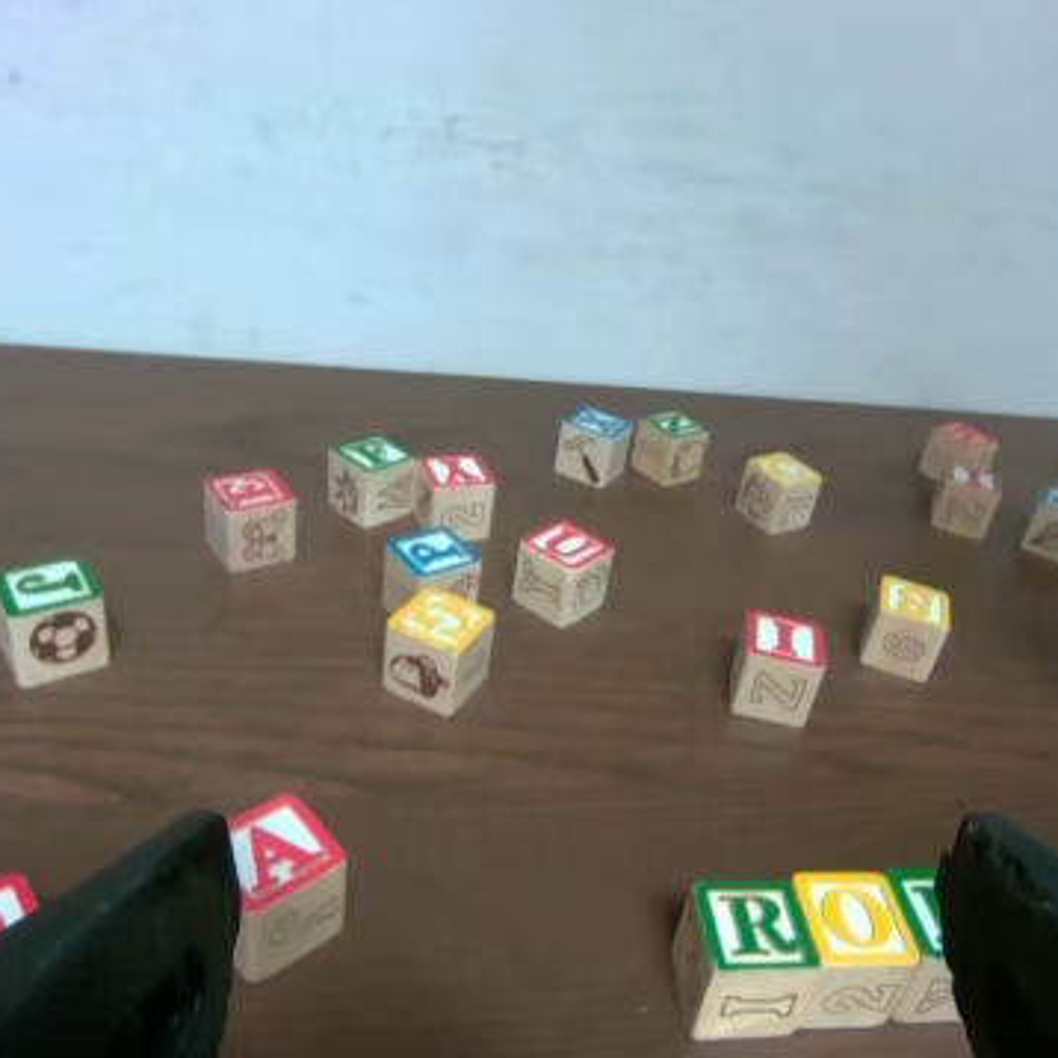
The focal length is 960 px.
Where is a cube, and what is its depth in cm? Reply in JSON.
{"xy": [441, 630], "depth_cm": 34.4}
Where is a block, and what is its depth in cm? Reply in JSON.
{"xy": [48, 598], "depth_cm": 32.4}
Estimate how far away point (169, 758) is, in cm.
31.3
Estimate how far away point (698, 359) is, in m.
0.654
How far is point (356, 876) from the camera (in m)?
0.287
